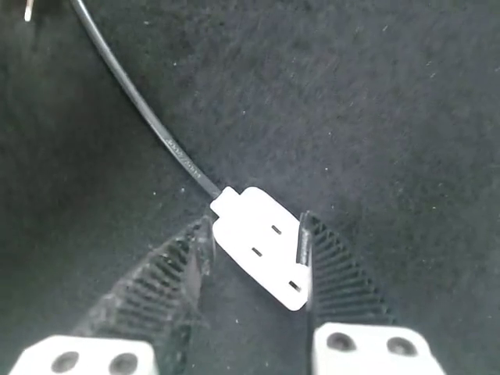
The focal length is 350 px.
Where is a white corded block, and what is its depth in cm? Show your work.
Position in the image: (255, 230)
Opposite edges: (243, 269), (293, 215)
Apparent size = √((293 − 243)² + (269 − 215)²) = 74 px
Real size ≈ 3.2 cm
Distance = focal length × real size ÷ apparent size = 350 × 3.2 ÷ 74 = 15.1 cm
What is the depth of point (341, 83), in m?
0.159
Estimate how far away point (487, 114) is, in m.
0.171
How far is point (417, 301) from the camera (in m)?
0.174
